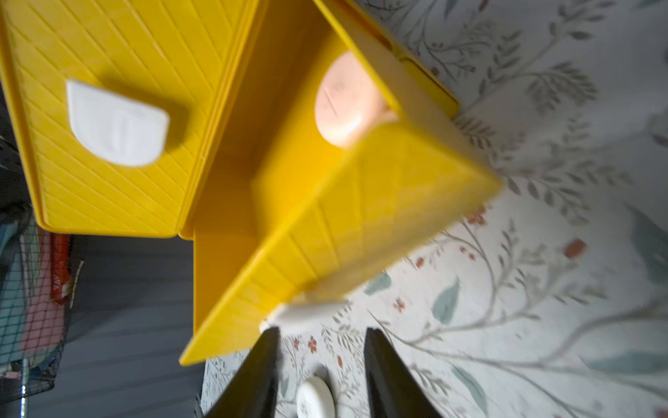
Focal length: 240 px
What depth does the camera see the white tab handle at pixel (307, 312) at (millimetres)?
Its depth is about 119 millimetres.
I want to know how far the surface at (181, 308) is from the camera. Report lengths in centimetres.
Maybe 60.9 centimetres.
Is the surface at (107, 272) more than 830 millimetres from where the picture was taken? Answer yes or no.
no
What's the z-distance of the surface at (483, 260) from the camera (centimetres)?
Approximately 15.6 centimetres.
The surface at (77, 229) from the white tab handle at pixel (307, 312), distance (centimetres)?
About 16.0 centimetres, straight-line.
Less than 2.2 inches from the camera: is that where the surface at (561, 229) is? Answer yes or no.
no
